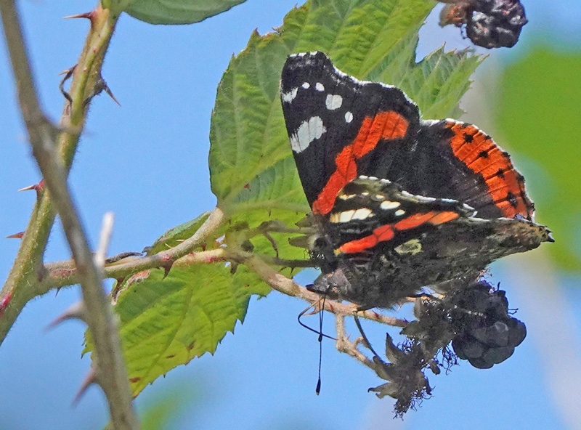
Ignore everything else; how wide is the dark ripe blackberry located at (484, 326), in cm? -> 1.3 centimeters, roughly.
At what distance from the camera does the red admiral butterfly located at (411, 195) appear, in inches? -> The camera is 6.5 inches from the red admiral butterfly located at (411, 195).
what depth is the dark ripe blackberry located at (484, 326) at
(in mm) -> 166 millimeters.
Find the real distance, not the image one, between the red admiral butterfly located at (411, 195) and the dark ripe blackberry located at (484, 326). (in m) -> Roughly 0.023 meters in a straight line.
